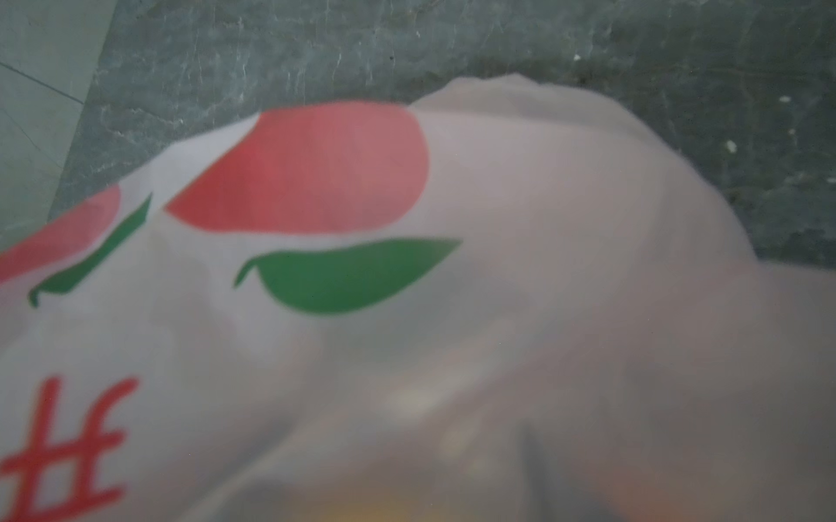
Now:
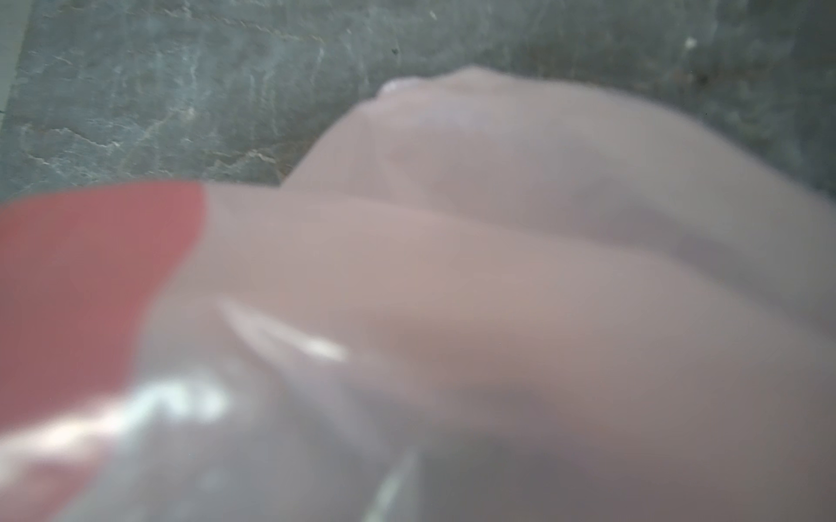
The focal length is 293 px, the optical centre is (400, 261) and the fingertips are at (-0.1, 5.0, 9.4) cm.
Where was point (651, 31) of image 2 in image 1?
[554, 50]
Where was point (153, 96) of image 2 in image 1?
[211, 86]
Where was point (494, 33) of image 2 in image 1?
[457, 47]
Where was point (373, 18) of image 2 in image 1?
[377, 35]
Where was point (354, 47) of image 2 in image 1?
[363, 54]
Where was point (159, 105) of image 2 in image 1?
[216, 92]
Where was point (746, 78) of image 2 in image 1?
[607, 80]
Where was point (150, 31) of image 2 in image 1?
[210, 38]
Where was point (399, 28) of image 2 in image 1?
[395, 41]
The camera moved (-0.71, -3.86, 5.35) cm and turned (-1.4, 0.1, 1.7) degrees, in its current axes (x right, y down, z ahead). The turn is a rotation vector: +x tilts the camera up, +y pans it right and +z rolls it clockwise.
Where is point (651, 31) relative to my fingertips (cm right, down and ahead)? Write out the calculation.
In image 1: (554, 50)
Lens distortion: small
Without the rotation = (554, 50) rotated by (1.4, -0.1, -1.7) degrees = (550, 35)
Shift in x = 550 - 651 = -101 px
Pixels from centre = 550 - 400 = 150 px
Depth = (focal length * move right - pixels from centre * move ahead) / shift = (293 * (-0.71) - 150 * 5.35) / (-101) = (-208.03 - 802.5) / (-101) = -1010.53 / (-101) = 10.0 cm
Right of the camera: about 8.6 cm
Down from the camera: about -7.4 cm
Offset = (right, down, depth) - fingertips = (8.6, -7.4, 10.0) - (-0.1, 5.0, 9.4) = (8.7, -12.4, 0.6) cm
Is that point where the fingertips would close? no
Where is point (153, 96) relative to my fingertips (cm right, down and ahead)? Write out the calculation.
In image 1: (211, 86)
Lens distortion: small
Without the rotation = (211, 86) rotated by (1.4, -0.1, -1.7) degrees = (202, 82)
Shift in x = 202 - 153 = 49 px
Pixels from centre = 202 - 400 = -198 px
Depth = (focal length * move right - pixels from centre * move ahead) / shift = (293 * (-0.71) - (-198) * 5.35) / 49 = (-208.03 - (-1059.3)) / 49 = 851.27 / 49 = 17.4 cm
Right of the camera: about -14.7 cm
Down from the camera: about -9.3 cm
Offset = (right, down, depth) - fingertips = (-14.7, -9.3, 17.4) - (-0.1, 5.0, 9.4) = (-14.6, -14.3, 8.0) cm
Is that point where the fingertips would close? no
